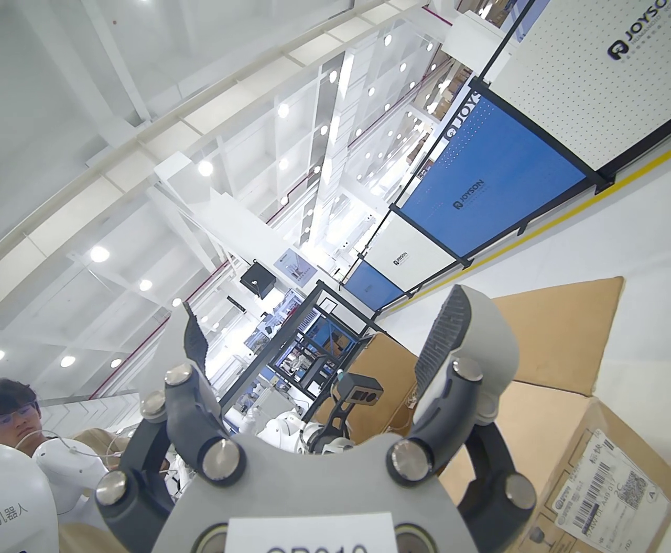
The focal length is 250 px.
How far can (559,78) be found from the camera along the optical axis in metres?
1.38

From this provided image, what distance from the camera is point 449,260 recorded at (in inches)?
114.32

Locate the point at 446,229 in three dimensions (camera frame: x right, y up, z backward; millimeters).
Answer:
(1289, 456, -2699)

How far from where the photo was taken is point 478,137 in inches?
74.72

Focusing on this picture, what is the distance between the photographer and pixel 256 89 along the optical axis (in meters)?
3.74

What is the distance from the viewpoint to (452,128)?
1.97 m

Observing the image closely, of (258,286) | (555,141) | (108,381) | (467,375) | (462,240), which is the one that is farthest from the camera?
(108,381)

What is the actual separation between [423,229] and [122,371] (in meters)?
6.55

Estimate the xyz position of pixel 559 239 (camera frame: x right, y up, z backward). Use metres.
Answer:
(1.655, 0.234, -1.705)

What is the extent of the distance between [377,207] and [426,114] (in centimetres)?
254.0

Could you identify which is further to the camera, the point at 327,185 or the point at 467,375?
the point at 327,185

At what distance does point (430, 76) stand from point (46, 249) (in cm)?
809.0

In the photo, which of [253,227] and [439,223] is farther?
[253,227]

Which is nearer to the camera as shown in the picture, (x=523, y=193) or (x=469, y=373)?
(x=469, y=373)

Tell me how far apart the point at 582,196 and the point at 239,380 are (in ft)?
8.48

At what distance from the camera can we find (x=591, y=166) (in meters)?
1.59

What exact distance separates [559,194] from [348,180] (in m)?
5.16

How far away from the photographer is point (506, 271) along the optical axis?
2.08m

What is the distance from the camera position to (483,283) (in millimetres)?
2299

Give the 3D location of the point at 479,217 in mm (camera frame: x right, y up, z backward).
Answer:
(1465, 518, -2376)

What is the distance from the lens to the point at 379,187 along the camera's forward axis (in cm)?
662.2

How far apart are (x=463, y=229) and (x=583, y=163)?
1.09 m

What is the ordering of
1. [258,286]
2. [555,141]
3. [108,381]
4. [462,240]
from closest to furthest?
[555,141] < [462,240] < [258,286] < [108,381]
